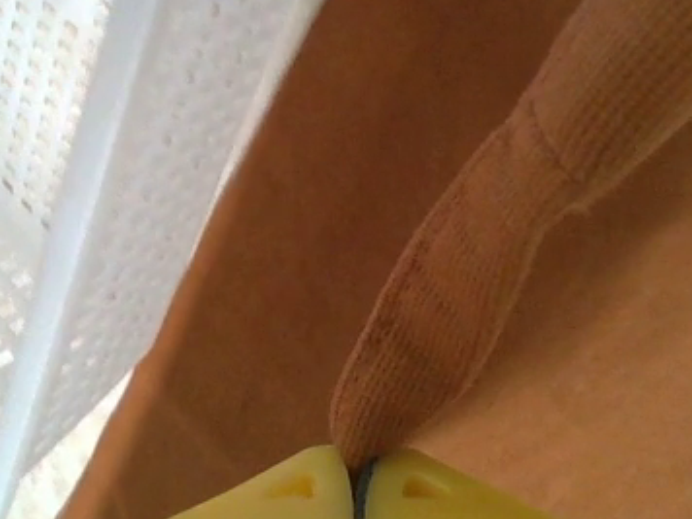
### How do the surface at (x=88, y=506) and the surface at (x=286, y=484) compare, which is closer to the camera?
the surface at (x=286, y=484)

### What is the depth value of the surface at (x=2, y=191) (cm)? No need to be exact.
37 cm

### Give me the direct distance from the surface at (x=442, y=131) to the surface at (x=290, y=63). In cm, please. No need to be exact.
6 cm

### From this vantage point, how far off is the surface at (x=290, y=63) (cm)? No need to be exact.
26 cm

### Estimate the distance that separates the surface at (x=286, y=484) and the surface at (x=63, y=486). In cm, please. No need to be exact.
39 cm

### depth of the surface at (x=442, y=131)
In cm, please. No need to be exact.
23 cm

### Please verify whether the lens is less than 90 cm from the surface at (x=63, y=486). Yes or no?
yes

